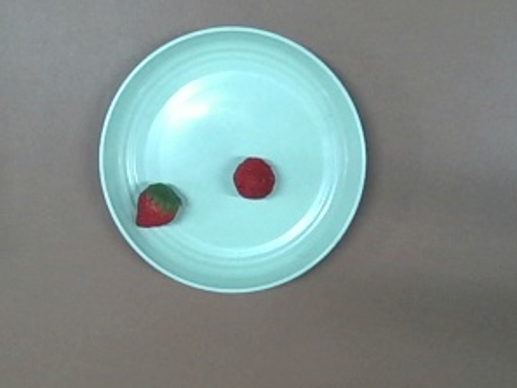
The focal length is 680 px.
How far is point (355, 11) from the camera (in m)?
0.507
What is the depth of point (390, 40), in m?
0.508
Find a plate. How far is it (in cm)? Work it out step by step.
Position in the image: (227, 94)
Opposite edges: (232, 26), (232, 291)
Apparent size = 291 - 26 = 265 px
True size ~ 19.9 cm
Distance from the camera = focal length * true size / apparent size = 680 * 19.9 / 265 = 51.1 cm
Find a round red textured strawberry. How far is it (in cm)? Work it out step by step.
Position in the image: (255, 178)
Opposite edges: (240, 193), (269, 163)
Apparent size = sqrt((269 - 240)**2 + (193 - 163)**2) = 42 px
True size ~ 3.1 cm
Distance from the camera = focal length * true size / apparent size = 680 * 3.1 / 42 = 50.2 cm
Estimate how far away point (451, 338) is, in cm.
53.6
